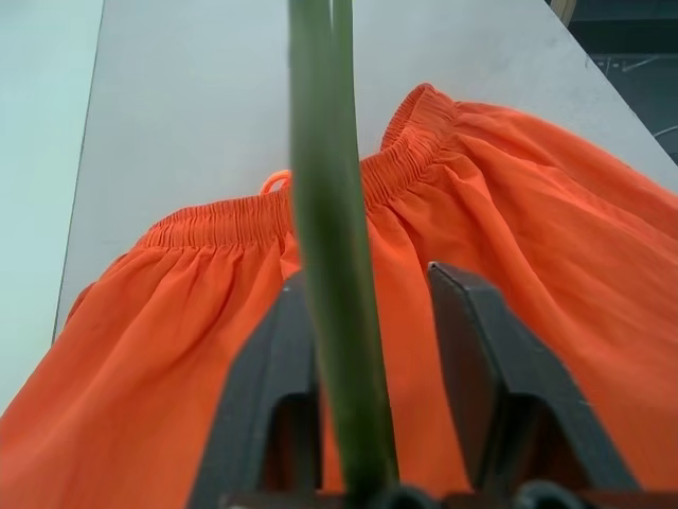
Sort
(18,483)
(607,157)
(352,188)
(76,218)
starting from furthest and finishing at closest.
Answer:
(76,218) > (607,157) > (18,483) > (352,188)

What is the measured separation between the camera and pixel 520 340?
0.226 ft

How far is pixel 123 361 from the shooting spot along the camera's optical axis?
0.190 meters

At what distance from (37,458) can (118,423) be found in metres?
0.032

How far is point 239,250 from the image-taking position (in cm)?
22.5

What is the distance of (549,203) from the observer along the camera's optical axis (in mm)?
214

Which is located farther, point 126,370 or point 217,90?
point 217,90

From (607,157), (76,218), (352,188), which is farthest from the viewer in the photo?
(76,218)

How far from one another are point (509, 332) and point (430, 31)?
13.36 inches

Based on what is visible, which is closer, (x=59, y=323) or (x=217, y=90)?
(x=59, y=323)

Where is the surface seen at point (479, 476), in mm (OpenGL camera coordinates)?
(24, -37, -70)

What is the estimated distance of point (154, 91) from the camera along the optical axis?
361 mm

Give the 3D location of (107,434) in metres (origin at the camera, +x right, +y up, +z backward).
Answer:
(-0.100, -0.077, -0.179)

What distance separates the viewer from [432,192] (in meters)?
0.230

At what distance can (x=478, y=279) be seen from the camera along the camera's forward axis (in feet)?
0.275

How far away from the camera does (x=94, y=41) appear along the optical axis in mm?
424

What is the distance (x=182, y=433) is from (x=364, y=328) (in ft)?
0.488

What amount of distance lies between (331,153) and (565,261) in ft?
0.561

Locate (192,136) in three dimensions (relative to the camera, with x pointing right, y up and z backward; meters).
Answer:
(-0.114, 0.094, -0.323)

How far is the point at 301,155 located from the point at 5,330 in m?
0.289

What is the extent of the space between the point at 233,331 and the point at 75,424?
0.250 feet

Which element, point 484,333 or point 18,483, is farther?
point 18,483

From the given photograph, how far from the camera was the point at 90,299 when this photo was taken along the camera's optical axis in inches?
8.10
